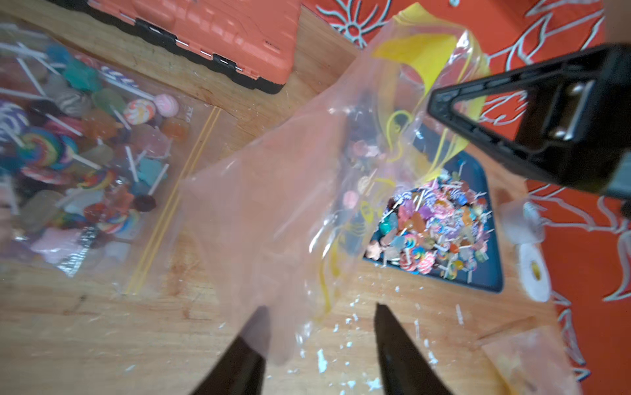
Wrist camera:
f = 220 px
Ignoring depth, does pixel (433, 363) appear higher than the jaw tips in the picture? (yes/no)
no
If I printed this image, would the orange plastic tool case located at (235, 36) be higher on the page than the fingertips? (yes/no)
yes
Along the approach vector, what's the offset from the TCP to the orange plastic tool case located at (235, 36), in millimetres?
207 millimetres
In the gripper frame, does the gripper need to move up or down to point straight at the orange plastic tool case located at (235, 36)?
up
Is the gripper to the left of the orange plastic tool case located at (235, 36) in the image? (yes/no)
no
